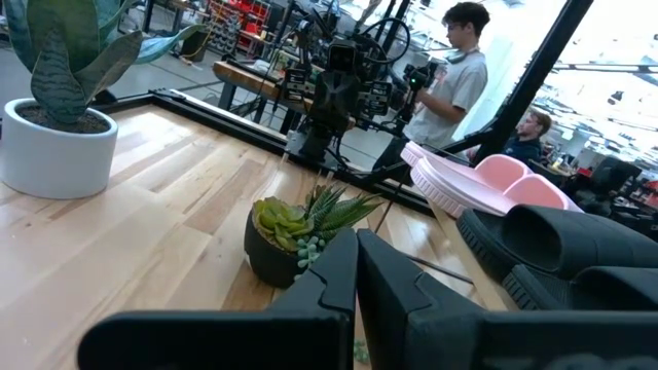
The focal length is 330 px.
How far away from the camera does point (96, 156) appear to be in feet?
1.15

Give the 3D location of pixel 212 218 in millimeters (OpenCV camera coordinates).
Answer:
(-154, 39, 430)

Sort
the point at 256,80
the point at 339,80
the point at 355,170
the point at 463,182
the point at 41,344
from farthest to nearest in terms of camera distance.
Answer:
the point at 256,80, the point at 355,170, the point at 339,80, the point at 463,182, the point at 41,344

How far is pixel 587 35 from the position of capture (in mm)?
4073

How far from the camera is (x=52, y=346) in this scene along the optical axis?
0.22m

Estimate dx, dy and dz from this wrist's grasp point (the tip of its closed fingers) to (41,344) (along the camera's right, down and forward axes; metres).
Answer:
(-0.202, 0.085, 0.109)

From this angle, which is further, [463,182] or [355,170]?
[355,170]

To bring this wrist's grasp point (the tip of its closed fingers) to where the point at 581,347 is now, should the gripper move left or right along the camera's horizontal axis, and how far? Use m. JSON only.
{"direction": "right", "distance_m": 0.017}

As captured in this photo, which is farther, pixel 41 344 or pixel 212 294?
pixel 212 294

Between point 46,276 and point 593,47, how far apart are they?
17.966ft

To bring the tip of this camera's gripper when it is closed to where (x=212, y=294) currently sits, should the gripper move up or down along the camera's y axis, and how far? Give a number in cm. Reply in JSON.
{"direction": "down", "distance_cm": 8.2}

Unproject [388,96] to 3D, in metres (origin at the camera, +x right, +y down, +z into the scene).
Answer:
(0.100, -0.162, 0.589)

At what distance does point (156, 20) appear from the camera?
534.2cm

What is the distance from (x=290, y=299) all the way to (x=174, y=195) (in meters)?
0.43

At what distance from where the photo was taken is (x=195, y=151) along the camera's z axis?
1.957 ft

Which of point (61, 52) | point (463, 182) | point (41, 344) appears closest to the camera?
point (41, 344)

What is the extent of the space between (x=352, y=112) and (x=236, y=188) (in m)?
0.25

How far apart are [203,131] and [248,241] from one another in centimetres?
44.1

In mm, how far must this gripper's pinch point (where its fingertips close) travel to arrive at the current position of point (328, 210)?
259

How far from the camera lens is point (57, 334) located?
0.23 m

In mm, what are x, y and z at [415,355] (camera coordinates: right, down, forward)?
(13, 26, 52)

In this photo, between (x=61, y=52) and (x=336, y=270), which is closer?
(x=336, y=270)

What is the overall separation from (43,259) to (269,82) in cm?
169.7

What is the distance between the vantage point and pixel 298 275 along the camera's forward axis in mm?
335

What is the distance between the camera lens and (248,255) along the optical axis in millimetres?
352

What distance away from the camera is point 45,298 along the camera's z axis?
24.7 centimetres

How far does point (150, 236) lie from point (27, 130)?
148 mm
